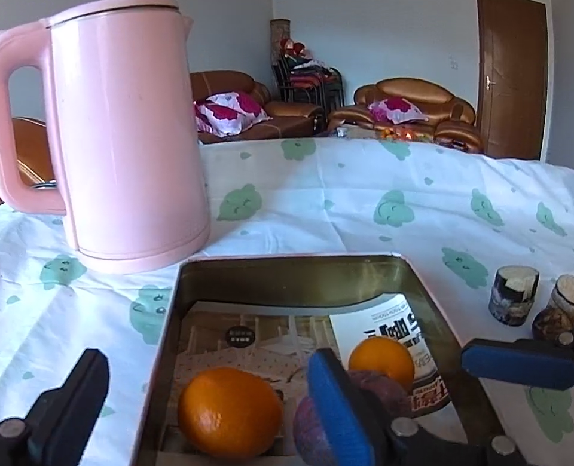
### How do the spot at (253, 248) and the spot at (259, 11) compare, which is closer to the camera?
the spot at (253, 248)

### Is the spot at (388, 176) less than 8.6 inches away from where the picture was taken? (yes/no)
no

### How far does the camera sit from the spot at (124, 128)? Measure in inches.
about 10.0 inches

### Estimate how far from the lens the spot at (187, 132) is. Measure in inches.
about 11.8 inches

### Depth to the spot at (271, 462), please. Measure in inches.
about 5.8 inches

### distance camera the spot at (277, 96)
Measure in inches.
about 167.5 inches

